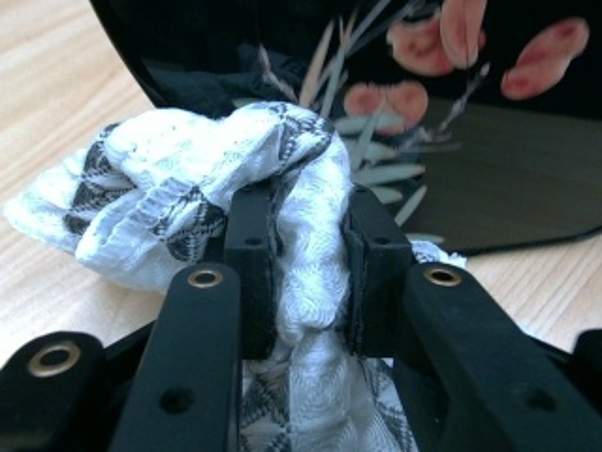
(1) Relative to the camera, is the point at (538, 104) farther off than the point at (552, 300)? Answer yes or no.
Solution: No.
(2) How much farther into the scene does the point at (473, 219) lie than the point at (245, 334)? Report lengths in centimetres. Digits only.
Solution: 6.3
(3) The point at (96, 112) — depth? Report lengths in centimetres. Digits only.
Solution: 18.8
(4) Taking 10 cm as the threshold, is the point at (582, 306) beyond it from the camera? Answer yes or no.
Solution: Yes.
(5) Quick sanity check: the point at (582, 19) more than 22 cm out from the camera? Answer yes or no.
Solution: No.
